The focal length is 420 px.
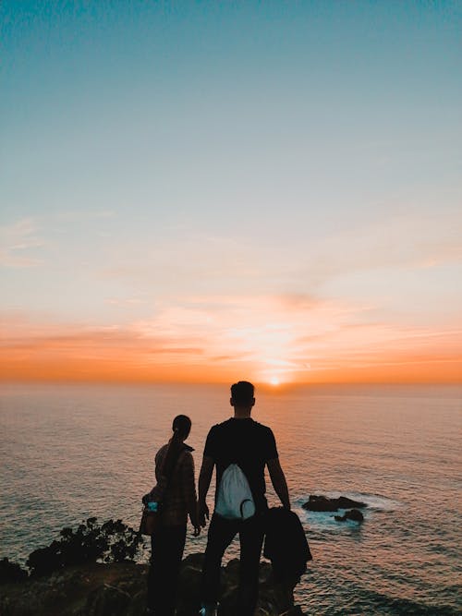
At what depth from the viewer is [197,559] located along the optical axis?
2384cm

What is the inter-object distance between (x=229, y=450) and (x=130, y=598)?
14.1 meters

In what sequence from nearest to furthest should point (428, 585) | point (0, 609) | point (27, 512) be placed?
point (0, 609)
point (428, 585)
point (27, 512)

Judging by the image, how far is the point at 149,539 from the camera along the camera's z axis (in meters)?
46.8

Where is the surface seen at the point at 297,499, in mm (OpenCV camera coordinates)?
(10065, 28738, 62469)

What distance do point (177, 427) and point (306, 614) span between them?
3244 centimetres

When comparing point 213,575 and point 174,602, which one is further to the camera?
point 174,602

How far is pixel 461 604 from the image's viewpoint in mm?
32250

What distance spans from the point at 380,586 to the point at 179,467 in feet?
127

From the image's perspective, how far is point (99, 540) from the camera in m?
32.3

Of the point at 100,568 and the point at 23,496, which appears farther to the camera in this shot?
the point at 23,496

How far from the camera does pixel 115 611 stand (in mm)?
14445

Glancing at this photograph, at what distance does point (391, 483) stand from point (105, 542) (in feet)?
188

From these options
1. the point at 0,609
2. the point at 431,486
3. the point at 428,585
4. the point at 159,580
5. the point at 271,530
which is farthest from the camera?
the point at 431,486

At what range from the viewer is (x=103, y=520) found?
169ft

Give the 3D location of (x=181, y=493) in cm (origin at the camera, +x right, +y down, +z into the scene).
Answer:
(-76, 287, 642)

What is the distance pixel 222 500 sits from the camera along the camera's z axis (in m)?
4.93

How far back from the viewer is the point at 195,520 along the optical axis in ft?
19.3

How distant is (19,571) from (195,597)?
728 inches

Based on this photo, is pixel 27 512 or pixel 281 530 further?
pixel 27 512

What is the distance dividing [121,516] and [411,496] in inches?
1720

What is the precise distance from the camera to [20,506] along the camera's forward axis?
188 feet

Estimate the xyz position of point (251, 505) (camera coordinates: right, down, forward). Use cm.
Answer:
(24, 233, 490)
